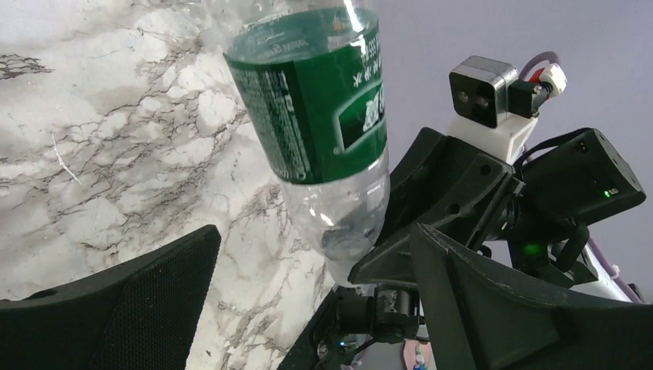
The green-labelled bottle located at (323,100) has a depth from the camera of 12 centimeters.
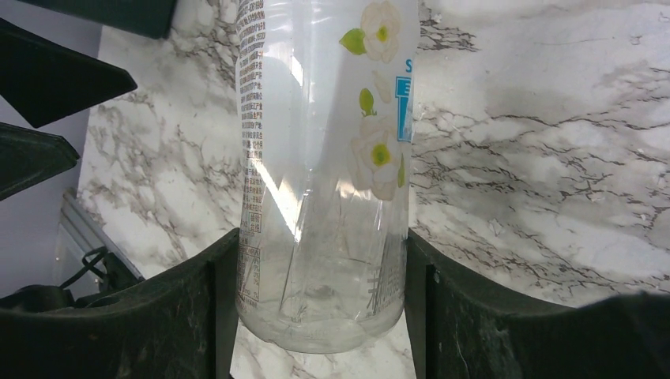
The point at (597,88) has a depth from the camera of 19 centimeters.
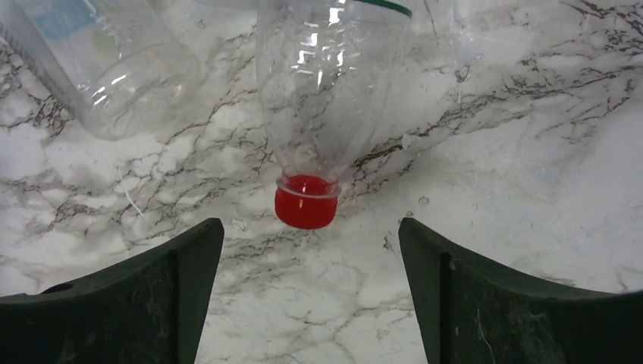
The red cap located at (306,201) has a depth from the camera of 16 centimeters.
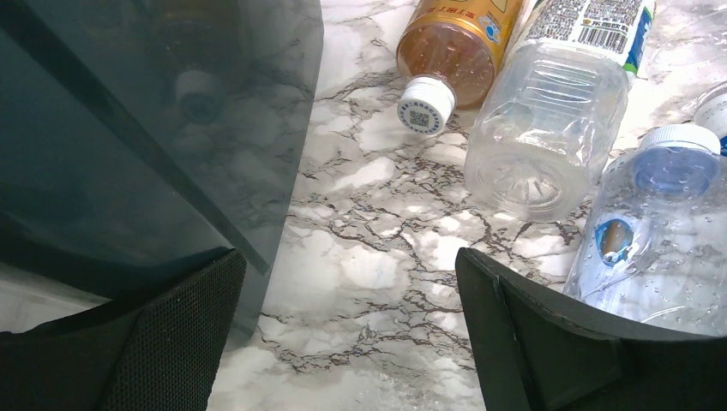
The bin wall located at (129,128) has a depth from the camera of 9 centimeters.
